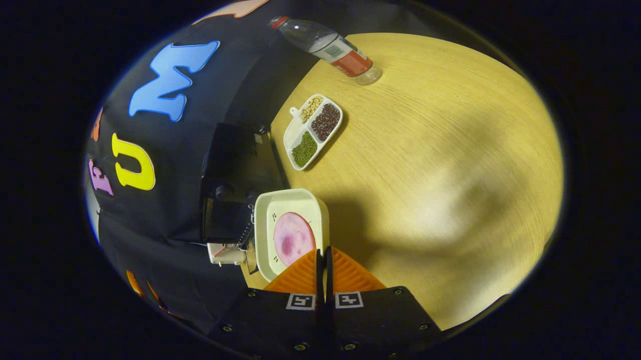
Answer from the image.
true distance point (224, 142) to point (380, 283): 15.6 inches
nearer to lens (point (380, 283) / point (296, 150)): Point (380, 283)
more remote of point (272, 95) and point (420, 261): Point (272, 95)
